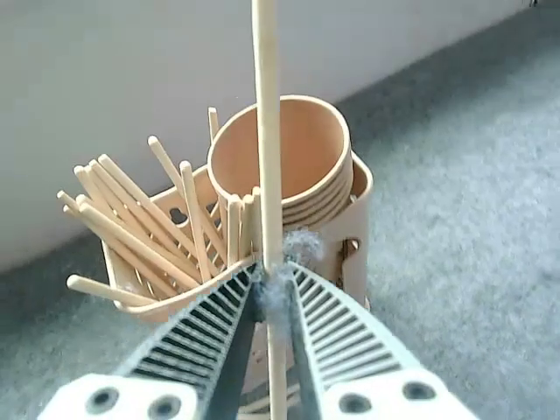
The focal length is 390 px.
Question: Along the viewing direction, how far away is the cups at (311, 162) in millimetres? A rough figure will do. Tell me briefly.
Answer: Roughly 247 mm.

Question: How far is the basket at (361, 189) from where the picture was taken in millimetres? A rough figure will do. Tell me briefly.
Answer: It's 211 mm away.

Question: Depth of the spot at pixel (201, 310) from the viewer in millimetres? A rough figure will do. Tell me briefly.
Answer: Roughly 107 mm.

Question: Depth estimate for the spot at pixel (442, 324), please. Give it in millimetres. A rough figure will do. Tell me briefly.
Answer: The spot at pixel (442, 324) sits about 314 mm away.

Question: Which is further off, the spot at pixel (83, 354) or the spot at pixel (226, 104)? Tell me briefly.
Answer: the spot at pixel (226, 104)

Question: Can you tell how far the spot at pixel (136, 73) is from the camera in millimetres? A rough figure will do. Tell me briefly.
Answer: Roughly 373 mm.

